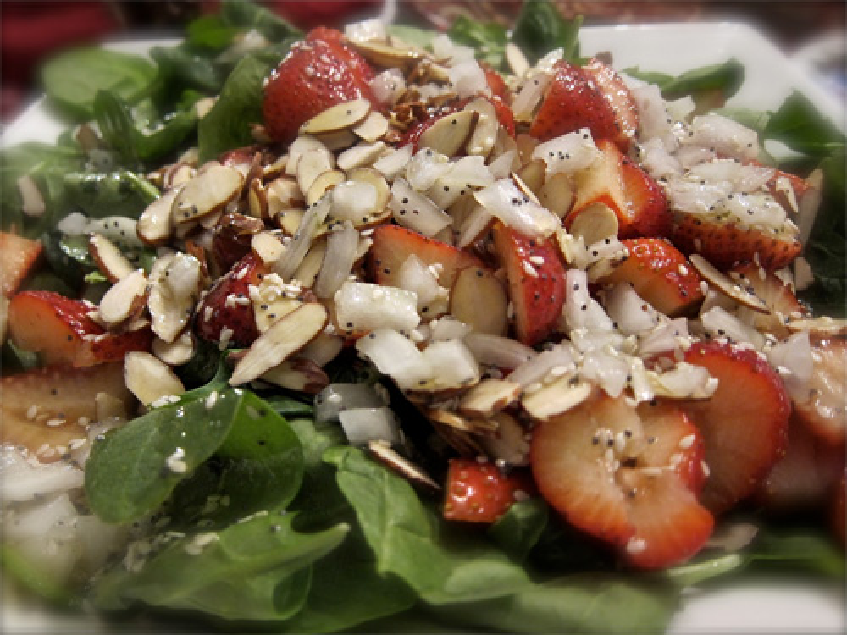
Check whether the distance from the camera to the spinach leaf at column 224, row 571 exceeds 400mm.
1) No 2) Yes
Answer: 1
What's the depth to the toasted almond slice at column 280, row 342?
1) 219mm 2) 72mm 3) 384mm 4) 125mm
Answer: 1
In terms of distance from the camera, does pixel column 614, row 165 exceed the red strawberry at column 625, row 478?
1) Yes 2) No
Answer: 1
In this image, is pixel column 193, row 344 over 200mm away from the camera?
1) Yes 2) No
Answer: 1
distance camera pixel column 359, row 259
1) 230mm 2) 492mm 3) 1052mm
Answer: 1
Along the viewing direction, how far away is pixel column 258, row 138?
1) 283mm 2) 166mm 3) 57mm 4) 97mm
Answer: 1
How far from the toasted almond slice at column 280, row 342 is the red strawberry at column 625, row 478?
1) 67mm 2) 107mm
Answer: 1
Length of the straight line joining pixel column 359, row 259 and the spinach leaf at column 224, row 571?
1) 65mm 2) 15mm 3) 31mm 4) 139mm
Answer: 1
